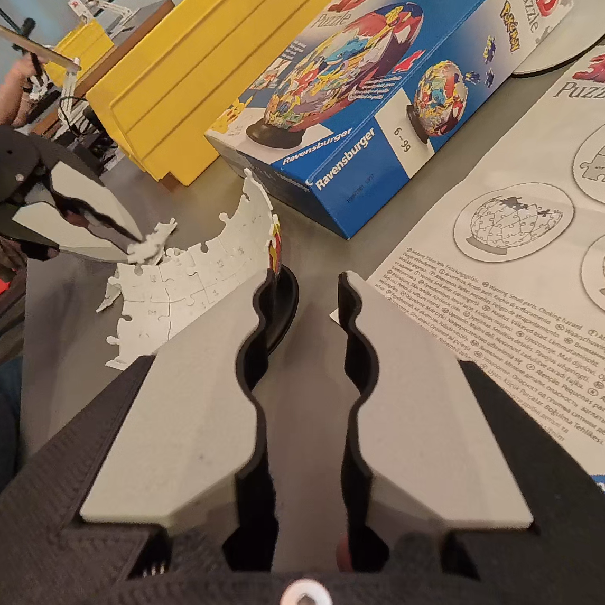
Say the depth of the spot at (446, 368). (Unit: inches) 3.6
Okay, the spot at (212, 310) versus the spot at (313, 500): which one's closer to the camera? spot at (212, 310)
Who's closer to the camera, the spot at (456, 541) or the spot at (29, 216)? spot at (456, 541)
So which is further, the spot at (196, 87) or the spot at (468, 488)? spot at (196, 87)
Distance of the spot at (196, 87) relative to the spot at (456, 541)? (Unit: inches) 17.5
